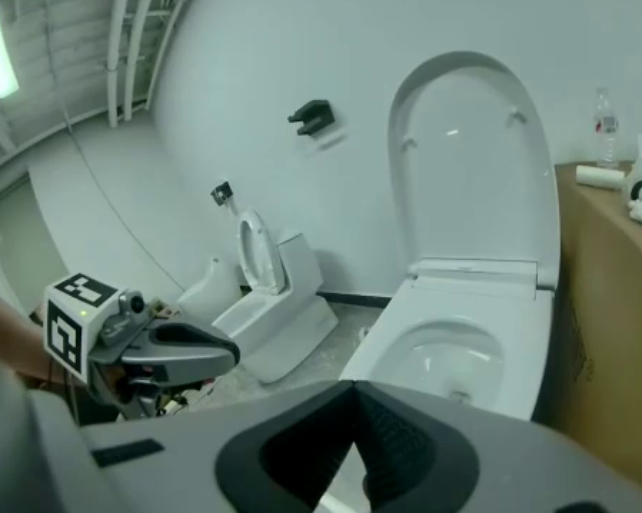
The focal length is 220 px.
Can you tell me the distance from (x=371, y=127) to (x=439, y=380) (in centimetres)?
90.5

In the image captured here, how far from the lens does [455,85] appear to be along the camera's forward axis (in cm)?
35.7

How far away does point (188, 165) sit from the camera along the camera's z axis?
2.00 m

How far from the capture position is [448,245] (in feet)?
1.66

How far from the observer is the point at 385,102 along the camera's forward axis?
2.228 feet

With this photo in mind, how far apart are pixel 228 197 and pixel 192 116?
758 millimetres

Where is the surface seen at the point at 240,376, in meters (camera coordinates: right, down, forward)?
(-0.512, 0.719, 1.196)

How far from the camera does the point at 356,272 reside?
48.60 inches

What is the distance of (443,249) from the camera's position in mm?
517

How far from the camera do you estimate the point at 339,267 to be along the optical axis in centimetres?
132.2

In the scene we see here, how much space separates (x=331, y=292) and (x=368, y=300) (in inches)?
12.51

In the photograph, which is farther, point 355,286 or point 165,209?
point 165,209

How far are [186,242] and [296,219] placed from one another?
1753 millimetres

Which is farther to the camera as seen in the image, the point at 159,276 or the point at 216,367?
the point at 159,276

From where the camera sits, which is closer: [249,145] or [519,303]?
[519,303]

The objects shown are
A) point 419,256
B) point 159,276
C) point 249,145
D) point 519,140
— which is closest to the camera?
point 519,140

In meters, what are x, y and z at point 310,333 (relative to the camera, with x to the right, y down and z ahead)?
(-0.064, 0.433, 1.175)

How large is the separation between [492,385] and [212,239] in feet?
9.32

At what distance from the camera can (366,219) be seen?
100.2 cm

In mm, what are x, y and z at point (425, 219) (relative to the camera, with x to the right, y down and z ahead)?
(274, -104, 530)

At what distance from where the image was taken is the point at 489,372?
37.4 centimetres

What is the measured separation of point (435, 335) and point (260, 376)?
94.4cm

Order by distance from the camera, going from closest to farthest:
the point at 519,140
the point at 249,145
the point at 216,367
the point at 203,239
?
the point at 216,367 < the point at 519,140 < the point at 249,145 < the point at 203,239
